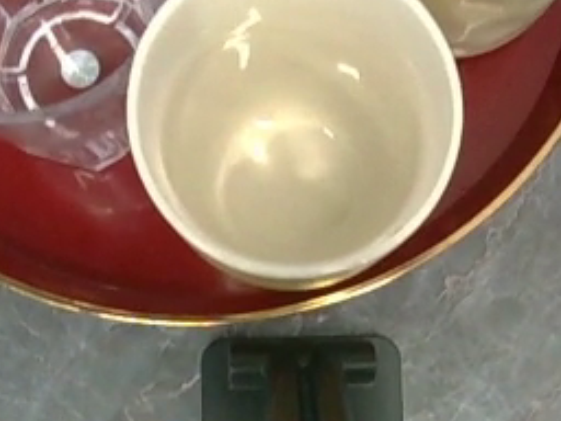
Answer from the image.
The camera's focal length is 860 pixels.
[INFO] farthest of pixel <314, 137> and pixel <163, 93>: pixel <314, 137>
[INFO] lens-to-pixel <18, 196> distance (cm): 30.9
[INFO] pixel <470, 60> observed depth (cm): 31.7
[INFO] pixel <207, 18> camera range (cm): 21.9
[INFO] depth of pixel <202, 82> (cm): 23.4
